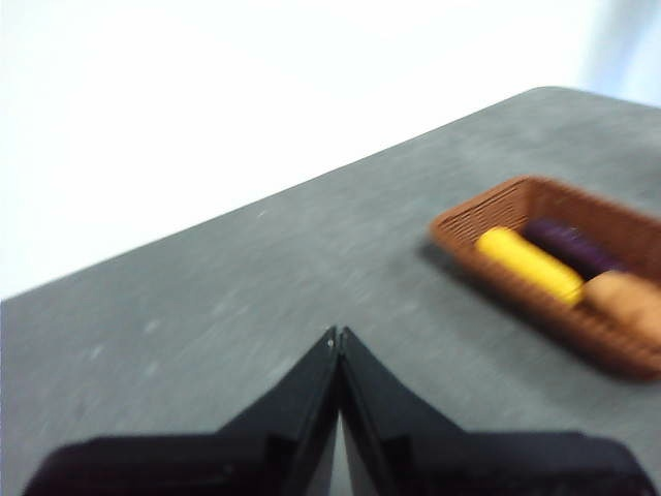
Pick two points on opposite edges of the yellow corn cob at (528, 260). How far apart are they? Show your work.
Physical span: about 13.1 cm
Opposite edges: (484, 233), (581, 293)
Span in pixels = sqrt((581 - 484)^2 + (293 - 233)^2) = 114 px
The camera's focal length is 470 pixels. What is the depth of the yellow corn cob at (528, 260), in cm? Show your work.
Distance = focal length * physical span / span in pixels = 470 * 13.1 / 114 = 54.0 cm
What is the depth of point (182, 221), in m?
0.73
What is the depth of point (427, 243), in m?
0.63
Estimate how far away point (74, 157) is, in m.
0.61
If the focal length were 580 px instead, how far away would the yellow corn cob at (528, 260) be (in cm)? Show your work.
Distance = focal length * physical span / span in pixels = 580 * 13.1 / 114 = 66.6 cm
